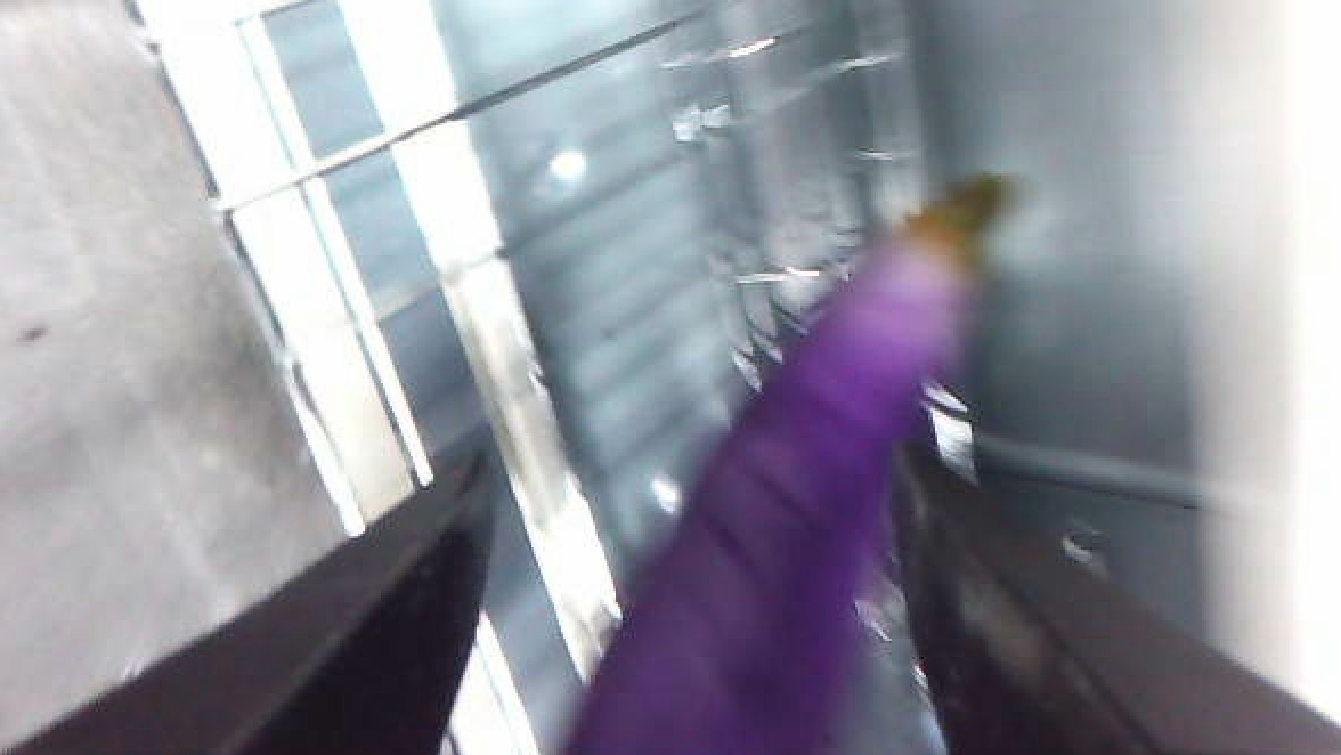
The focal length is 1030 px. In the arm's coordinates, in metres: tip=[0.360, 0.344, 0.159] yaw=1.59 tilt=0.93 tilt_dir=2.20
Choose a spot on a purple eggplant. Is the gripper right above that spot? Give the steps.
Purple eggplant: pixel (799, 566)
Spot straight below the gripper: (216, 419)
Gap right in the picture ~ 0.056 m
Gap up in the picture ~ -0.021 m
Picture right, in the arm's axes = (cos(yaw), sin(yaw)) = (cos(1.59), sin(1.59)) = (-0.019, 1.000)
Picture up, in the arm's axes = (-sin(yaw), cos(yaw)) = (-1.000, -0.019)
Move = gap right * picture right + gap up * picture up = 0.056 * (-0.019, 1.000) + (-0.021) * (-1.000, -0.019) = (0.020, 0.056) m
Goal = tip + move = (0.360, 0.344) + (0.020, 0.056) = (0.380, 0.400) m
Length of the move = sqrt(0.020**2 + 0.056**2) = 0.059 m
Lined up (within 0.02 m)? 0.059 >= 0.02, so no
